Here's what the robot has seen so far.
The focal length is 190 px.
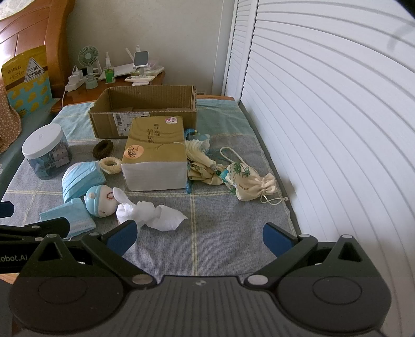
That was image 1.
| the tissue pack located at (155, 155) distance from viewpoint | 26.9 cm |
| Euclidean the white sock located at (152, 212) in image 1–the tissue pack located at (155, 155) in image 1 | 8.2 cm |
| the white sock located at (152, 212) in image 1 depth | 23.5 cm |
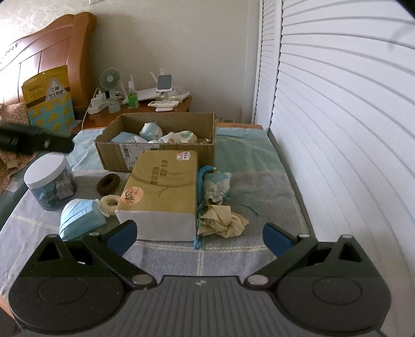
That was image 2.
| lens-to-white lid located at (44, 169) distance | 25.5 cm |
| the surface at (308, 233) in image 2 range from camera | 25.1 cm |
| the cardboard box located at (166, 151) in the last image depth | 30.3 cm |
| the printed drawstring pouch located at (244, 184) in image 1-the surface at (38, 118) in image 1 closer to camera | The printed drawstring pouch located at (244, 184) in image 1 |
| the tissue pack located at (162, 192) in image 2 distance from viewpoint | 23.0 cm |
